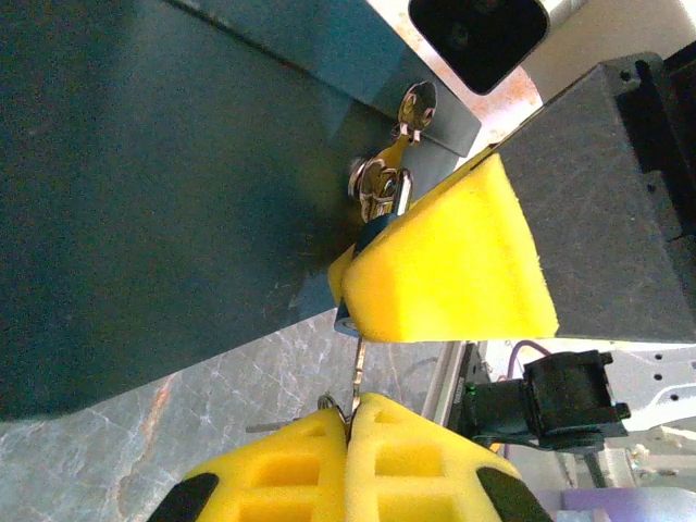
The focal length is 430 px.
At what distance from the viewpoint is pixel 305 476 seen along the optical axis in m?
0.071

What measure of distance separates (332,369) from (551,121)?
0.227 m

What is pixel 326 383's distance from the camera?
27.5cm

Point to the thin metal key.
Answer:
[358, 371]

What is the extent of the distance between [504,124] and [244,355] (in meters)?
0.566

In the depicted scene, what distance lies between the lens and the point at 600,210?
0.278 feet

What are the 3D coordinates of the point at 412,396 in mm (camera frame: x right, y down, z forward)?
(62, 118, 376)

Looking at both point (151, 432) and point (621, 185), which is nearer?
point (621, 185)

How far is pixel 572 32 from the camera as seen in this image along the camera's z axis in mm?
125

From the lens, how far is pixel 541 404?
0.409 metres

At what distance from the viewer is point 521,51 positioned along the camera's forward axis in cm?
13.2

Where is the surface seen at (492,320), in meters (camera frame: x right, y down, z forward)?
(0.029, 0.011, 0.084)

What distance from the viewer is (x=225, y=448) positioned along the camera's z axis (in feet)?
0.642

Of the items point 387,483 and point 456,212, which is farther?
point 456,212

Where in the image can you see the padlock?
(372, 227)

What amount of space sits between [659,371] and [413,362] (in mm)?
207

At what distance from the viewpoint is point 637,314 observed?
8.3cm

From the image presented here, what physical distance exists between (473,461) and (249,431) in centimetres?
17.2

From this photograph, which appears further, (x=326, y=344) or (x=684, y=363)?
(x=684, y=363)
